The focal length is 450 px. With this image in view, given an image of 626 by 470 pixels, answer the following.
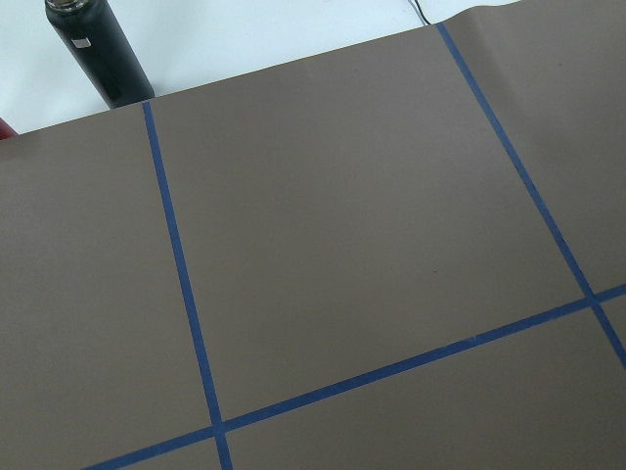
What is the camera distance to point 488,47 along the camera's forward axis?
59.5 cm

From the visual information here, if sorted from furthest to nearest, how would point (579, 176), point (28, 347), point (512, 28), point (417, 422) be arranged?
point (512, 28), point (579, 176), point (28, 347), point (417, 422)

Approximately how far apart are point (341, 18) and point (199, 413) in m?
0.629

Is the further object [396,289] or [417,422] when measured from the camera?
[396,289]

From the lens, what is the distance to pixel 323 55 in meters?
0.595

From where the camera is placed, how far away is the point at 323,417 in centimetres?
43.7

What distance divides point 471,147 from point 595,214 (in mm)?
155

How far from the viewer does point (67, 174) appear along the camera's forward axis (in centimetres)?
53.6

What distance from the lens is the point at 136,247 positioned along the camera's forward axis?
1.648ft

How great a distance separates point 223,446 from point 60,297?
0.234m

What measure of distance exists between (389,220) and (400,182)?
50 millimetres

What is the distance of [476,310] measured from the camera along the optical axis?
1.544ft

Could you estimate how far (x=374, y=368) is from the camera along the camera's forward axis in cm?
45.2

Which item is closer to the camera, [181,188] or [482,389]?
[482,389]

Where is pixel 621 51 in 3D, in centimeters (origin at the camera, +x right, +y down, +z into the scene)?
(40.3, -24.3, 59.0)

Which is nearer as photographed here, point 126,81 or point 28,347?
point 28,347

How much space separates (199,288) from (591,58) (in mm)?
570

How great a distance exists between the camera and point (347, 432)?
1.416 ft

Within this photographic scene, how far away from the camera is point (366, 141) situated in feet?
1.793

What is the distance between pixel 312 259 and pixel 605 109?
1.346ft

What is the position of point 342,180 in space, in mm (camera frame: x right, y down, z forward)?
(34, -66, 528)

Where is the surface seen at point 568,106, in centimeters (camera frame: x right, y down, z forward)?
(31.5, -16.2, 56.1)

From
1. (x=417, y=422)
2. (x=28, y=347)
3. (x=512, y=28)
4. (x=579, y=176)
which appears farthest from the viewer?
(x=512, y=28)
